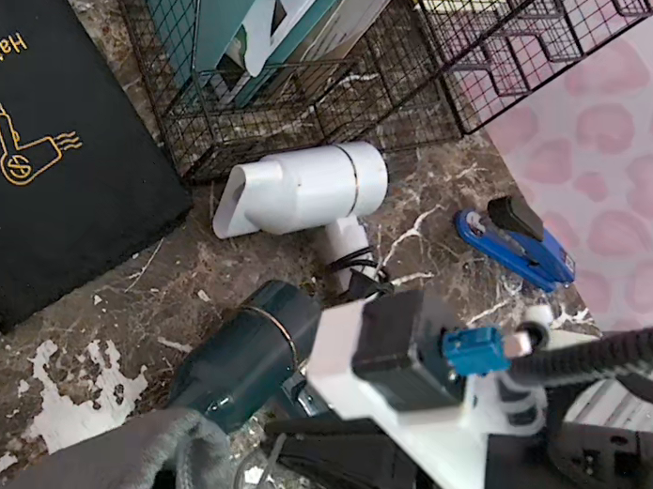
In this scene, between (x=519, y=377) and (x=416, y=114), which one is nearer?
(x=519, y=377)

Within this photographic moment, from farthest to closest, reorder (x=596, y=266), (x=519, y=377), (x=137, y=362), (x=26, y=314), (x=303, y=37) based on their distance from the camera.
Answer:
(x=596, y=266) → (x=303, y=37) → (x=137, y=362) → (x=26, y=314) → (x=519, y=377)

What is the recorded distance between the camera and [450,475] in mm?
252

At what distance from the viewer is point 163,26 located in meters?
0.574

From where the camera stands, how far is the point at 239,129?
0.613 metres

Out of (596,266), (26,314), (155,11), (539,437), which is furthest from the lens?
(596,266)

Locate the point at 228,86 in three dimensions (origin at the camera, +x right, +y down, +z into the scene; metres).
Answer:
(-0.095, -0.135, 0.589)

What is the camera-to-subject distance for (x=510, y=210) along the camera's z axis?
73.3cm

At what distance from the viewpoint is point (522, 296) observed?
2.620 ft

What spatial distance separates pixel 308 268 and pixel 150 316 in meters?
0.173

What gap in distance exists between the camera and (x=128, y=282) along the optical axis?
48.7 cm

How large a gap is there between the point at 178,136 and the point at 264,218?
0.355 feet

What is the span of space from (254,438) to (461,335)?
0.329 metres

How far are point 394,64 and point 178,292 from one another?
411mm

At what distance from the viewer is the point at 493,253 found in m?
0.776

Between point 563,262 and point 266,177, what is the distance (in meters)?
0.413

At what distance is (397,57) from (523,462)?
23.71 inches

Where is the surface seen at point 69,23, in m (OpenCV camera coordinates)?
(-0.220, -0.177, 0.516)

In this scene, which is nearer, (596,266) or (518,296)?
(518,296)

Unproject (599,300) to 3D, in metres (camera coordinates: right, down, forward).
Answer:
(0.334, 0.074, 0.930)

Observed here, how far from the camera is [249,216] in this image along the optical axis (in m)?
0.542

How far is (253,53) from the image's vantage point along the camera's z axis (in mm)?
512

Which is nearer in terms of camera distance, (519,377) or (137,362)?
(519,377)
